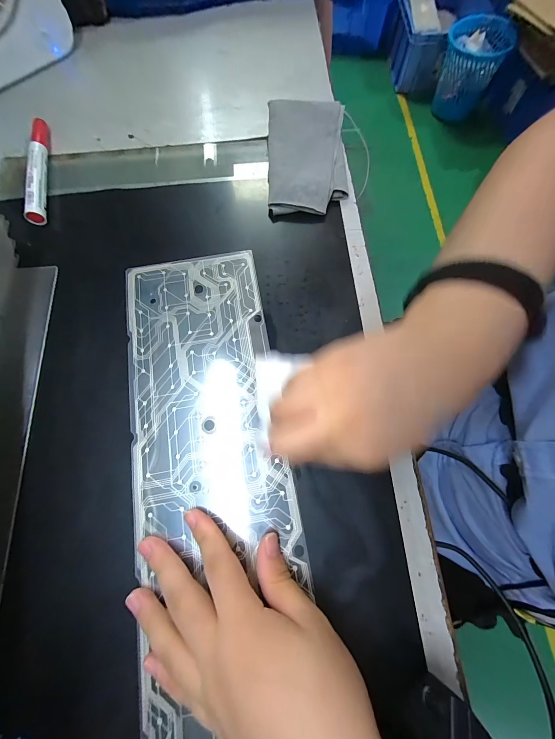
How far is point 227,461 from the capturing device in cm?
21.7

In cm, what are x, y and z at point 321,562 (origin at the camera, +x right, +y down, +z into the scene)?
(3.1, 13.6, 19.6)

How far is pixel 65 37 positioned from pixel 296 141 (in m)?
0.336

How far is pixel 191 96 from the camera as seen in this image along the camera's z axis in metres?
0.343

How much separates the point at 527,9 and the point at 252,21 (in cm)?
208.7

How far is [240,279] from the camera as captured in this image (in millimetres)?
263

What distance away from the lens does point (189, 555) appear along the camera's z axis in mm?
198

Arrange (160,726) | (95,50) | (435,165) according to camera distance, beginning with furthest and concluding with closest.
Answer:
(435,165) > (95,50) > (160,726)

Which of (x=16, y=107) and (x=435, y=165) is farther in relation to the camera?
(x=435, y=165)

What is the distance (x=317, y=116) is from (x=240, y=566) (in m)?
0.427

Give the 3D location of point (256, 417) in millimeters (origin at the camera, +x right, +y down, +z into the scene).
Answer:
(-17, 39, 226)

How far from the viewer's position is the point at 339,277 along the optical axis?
0.265 m

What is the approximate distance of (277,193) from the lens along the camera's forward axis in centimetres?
27.9

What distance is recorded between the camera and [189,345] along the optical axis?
24.5 centimetres

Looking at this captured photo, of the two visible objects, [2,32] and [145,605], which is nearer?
[145,605]

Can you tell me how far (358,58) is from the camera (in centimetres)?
167.5

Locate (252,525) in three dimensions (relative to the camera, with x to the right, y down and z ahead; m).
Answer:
(-0.018, 0.115, 0.205)

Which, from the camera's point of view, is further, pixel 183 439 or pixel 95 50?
pixel 95 50

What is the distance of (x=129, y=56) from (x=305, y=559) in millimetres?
592

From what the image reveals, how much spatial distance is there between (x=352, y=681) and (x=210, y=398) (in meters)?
0.190

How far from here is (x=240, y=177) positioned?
30.3 cm

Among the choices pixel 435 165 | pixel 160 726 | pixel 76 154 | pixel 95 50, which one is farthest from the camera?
pixel 435 165

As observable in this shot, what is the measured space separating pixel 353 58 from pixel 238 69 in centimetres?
204.4
